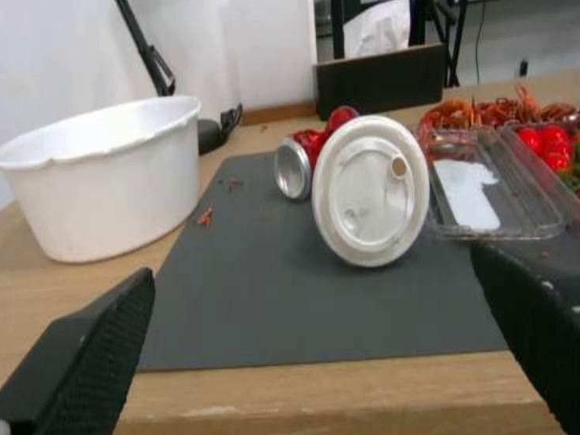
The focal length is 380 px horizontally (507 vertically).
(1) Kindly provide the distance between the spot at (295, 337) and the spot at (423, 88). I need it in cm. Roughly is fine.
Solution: 56 cm.
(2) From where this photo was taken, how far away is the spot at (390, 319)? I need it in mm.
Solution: 264 mm.
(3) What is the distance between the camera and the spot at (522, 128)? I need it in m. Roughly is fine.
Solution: 0.44 m.
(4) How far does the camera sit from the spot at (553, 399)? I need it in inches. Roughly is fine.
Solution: 3 in.
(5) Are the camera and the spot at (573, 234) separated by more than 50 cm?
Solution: Nope.
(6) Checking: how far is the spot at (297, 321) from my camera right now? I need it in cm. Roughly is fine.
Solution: 27 cm.
